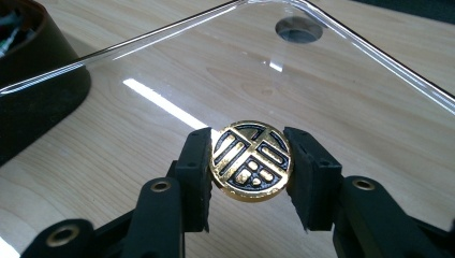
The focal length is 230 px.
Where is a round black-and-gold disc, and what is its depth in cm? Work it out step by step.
Pixel: (250, 159)
Endpoints: (251, 122), (251, 201)
Size in the image = 201 - 122 = 79 px
True size ~ 3.1 cm
Distance from the camera = focal length * true size / size in the image = 230 * 3.1 / 79 = 9.0 cm
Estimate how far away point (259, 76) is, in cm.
21.1
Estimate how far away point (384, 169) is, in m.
0.157
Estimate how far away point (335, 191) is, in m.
0.072
